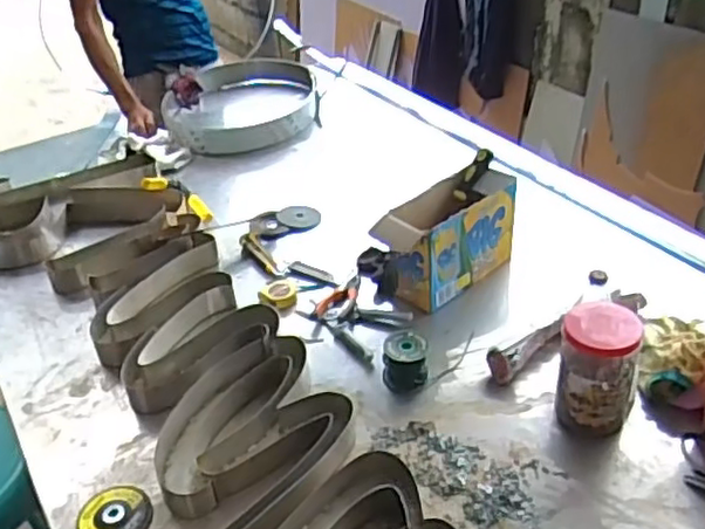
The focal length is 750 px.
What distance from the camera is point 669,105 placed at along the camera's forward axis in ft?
6.988

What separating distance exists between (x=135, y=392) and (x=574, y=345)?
0.671m

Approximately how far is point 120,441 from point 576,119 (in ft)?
6.045

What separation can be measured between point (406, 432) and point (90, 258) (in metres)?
0.760

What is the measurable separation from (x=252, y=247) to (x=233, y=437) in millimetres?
510

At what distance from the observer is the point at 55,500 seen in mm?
1031

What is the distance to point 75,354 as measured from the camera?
129.2cm

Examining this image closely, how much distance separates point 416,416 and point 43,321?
2.365 ft

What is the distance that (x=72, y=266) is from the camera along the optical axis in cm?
145.5

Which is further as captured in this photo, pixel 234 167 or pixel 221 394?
pixel 234 167

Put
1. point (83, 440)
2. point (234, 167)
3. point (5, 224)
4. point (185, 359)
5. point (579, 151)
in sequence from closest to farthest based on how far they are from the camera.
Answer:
point (83, 440) < point (185, 359) < point (5, 224) < point (234, 167) < point (579, 151)

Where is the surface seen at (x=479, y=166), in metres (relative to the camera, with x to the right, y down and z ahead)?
(0.233, -0.179, 1.377)

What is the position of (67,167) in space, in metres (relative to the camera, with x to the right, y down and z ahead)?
(-0.703, -0.238, 1.854)

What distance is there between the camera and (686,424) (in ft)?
3.537

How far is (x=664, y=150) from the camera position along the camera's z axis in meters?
2.173

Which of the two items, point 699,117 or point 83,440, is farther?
point 699,117

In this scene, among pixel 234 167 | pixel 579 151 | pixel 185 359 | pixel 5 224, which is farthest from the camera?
pixel 579 151

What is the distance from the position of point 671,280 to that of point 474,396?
43.6cm

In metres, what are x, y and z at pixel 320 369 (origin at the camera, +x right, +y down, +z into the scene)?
(-0.053, 0.171, 1.227)

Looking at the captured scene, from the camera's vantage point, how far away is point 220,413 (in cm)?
114.0

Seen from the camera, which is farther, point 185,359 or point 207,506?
point 185,359

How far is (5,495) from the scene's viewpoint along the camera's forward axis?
1125 millimetres

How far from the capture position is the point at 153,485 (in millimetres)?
1050
